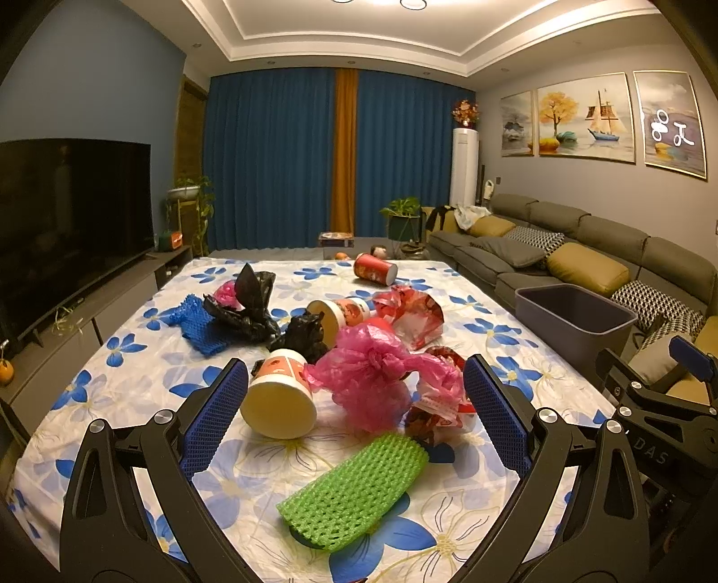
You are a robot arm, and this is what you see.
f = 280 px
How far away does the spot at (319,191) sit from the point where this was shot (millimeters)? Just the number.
3339

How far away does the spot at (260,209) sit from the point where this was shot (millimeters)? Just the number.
3304

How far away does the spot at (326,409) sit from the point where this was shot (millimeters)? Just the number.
285

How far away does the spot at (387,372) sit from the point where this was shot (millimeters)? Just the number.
230

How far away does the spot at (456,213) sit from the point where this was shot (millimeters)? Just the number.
2880

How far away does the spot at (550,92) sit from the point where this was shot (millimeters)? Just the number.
1707

